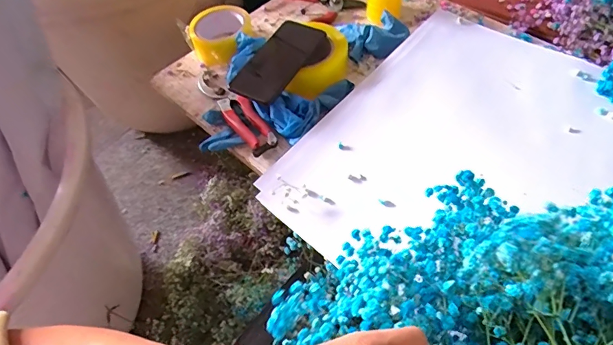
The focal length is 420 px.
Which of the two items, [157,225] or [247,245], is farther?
[157,225]

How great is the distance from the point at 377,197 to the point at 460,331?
20.9 cm

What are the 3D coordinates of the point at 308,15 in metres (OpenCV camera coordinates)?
(0.004, -0.288, 0.778)

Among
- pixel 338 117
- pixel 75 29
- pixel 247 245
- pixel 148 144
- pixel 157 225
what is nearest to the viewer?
pixel 338 117

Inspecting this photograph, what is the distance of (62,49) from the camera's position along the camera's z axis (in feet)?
3.18

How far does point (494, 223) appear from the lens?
0.36 m

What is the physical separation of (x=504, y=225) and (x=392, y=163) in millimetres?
209

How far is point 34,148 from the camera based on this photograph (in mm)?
743

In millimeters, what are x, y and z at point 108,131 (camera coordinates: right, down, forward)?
(-672, -139, 1441)

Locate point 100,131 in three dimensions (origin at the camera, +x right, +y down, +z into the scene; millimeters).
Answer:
(-687, -136, 1412)

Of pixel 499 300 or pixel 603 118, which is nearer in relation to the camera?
pixel 499 300

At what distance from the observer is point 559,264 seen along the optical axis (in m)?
0.33

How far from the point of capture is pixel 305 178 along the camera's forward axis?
531mm

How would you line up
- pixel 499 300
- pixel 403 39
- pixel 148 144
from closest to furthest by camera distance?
pixel 499 300 < pixel 403 39 < pixel 148 144

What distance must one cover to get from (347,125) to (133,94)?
36.93 inches

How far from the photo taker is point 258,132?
24.48 inches

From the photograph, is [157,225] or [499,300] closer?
[499,300]

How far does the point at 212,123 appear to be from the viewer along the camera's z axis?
62.7cm

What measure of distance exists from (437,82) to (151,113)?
3.609 ft

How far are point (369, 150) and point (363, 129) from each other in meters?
0.04

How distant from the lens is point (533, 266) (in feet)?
1.10

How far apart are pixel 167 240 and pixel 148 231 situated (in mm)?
71

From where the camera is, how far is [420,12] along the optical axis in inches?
30.16
